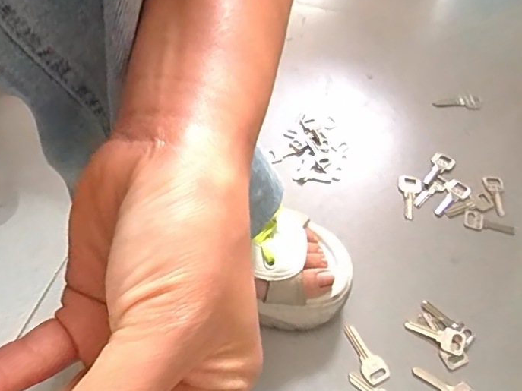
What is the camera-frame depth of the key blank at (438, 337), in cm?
39.5
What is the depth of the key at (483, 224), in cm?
45.7
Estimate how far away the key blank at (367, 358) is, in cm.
38.8
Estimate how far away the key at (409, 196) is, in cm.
47.6
